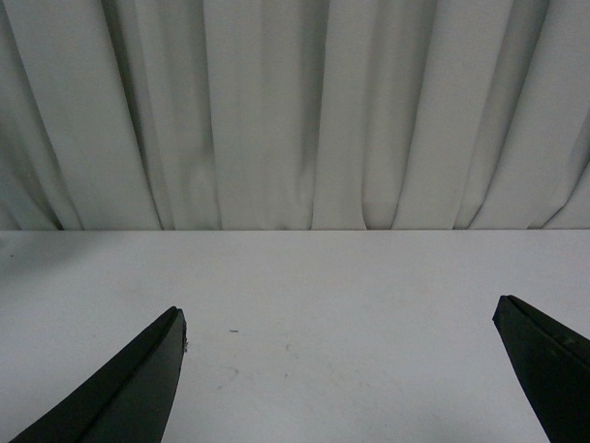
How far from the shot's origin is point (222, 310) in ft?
1.50

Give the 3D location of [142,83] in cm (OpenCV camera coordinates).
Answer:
(-18.9, -17.1, 47.6)

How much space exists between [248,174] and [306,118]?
11.0 cm

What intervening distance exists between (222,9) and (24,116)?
0.989 feet

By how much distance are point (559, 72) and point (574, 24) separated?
50 millimetres

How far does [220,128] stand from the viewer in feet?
1.62

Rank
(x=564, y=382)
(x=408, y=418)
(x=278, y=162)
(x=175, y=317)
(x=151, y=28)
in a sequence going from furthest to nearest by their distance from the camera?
(x=278, y=162) → (x=151, y=28) → (x=408, y=418) → (x=175, y=317) → (x=564, y=382)

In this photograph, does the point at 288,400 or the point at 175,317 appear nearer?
the point at 175,317

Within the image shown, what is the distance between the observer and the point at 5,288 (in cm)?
49.0

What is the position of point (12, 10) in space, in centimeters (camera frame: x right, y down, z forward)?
(-31.0, -23.1, 41.8)

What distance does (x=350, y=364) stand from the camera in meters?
0.39

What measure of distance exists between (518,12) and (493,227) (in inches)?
12.08

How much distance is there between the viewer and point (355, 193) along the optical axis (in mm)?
564

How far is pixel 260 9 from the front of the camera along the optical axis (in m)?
0.42

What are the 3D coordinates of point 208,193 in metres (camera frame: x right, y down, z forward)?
(-0.128, -0.042, 0.573)

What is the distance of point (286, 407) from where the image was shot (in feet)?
1.14

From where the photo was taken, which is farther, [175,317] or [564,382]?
[175,317]

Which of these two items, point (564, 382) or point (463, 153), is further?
point (463, 153)

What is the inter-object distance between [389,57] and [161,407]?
47.3cm

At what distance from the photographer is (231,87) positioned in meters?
0.46

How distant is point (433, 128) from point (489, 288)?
0.22 meters

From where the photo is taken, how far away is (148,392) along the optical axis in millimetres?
83

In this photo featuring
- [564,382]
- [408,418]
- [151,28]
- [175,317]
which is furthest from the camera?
[151,28]
